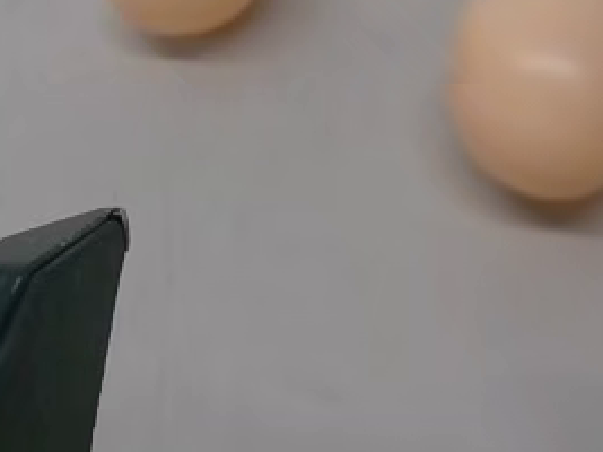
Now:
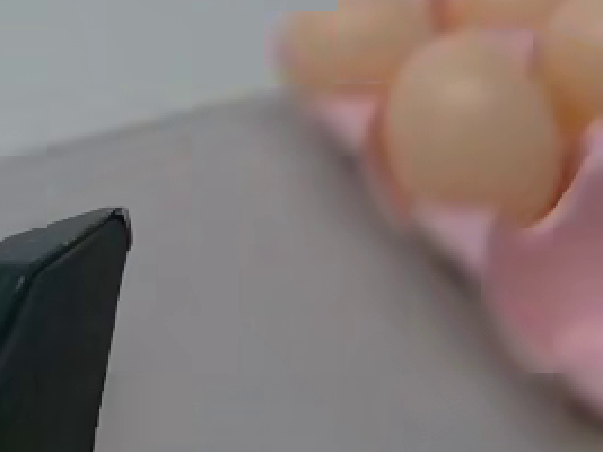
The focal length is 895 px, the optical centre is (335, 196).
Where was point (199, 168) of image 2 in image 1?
out of view
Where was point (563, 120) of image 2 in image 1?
out of view
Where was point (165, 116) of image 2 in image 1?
out of view
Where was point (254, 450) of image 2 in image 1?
[451, 23]
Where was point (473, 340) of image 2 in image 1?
out of view
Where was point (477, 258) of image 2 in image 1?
out of view
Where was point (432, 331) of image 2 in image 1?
out of view
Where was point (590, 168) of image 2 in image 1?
out of view
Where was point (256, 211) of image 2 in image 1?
out of view
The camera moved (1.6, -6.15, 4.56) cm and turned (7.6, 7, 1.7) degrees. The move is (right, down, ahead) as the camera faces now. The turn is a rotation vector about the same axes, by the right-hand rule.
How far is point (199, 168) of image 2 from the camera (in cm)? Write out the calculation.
In image 1: out of view, so can't triangulate
Depth ~ 24.0 cm
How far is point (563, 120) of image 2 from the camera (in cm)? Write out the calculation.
In image 1: out of view, so can't triangulate
Depth ~ 20.5 cm
